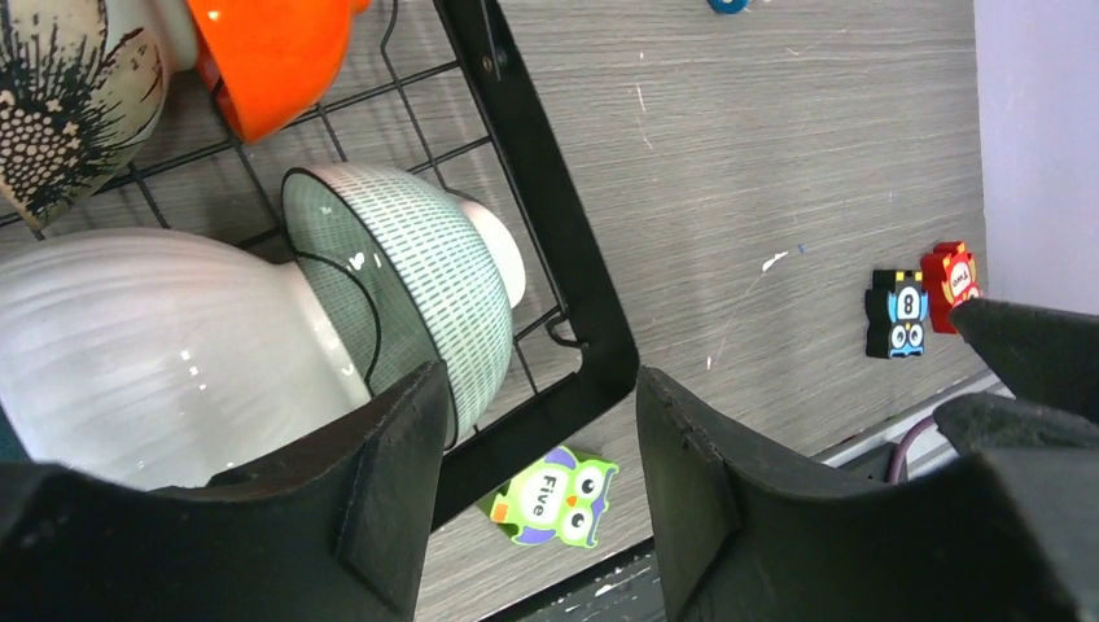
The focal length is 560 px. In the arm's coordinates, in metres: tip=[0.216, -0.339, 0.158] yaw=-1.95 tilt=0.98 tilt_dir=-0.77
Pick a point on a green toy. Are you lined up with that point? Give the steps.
Green toy: at (547, 506)
Spot straight below the gripper: (488, 370)
Error right in the image ≈ 0.073 m
Error up in the image ≈ -0.082 m
Image right, in the arm's axes = (cos(yaw), sin(yaw)) = (cos(-1.95), sin(-1.95)) = (-0.370, -0.929)
Image up, in the arm's axes = (-sin(yaw), cos(yaw)) = (0.929, -0.370)
Move = error right · image right + error up · image up = 0.073 · (-0.370, -0.929) + (-0.082) · (0.929, -0.370) = (-0.103, -0.037) m
Target = tip + move = (0.216, -0.339) + (-0.103, -0.037) = (0.113, -0.376) m
Length of the move = √((-0.103)² + (-0.037)²) = 0.109 m
Lined up (within 0.02 m)? 0.109 ≥ 0.02, so no
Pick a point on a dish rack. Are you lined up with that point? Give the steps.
Dish rack: at (578, 318)
Spot straight below the gripper: (488, 370)
Error right in the image ≈ 0.079 m
Error up in the image ≈ 0.017 m
Image right, in the arm's axes = (cos(yaw), sin(yaw)) = (cos(-1.95), sin(-1.95)) = (-0.370, -0.929)
Image up, in the arm's axes = (-sin(yaw), cos(yaw)) = (0.929, -0.370)
Move = error right · image right + error up · image up = 0.079 · (-0.370, -0.929) + 0.017 · (0.929, -0.370) = (-0.013, -0.080) m
Target = tip + move = (0.216, -0.339) + (-0.013, -0.080) = (0.203, -0.419) m
Length of the move = √((-0.013)² + (-0.080)²) = 0.081 m
Lined up (within 0.02 m)? 0.081 ≥ 0.02, so no
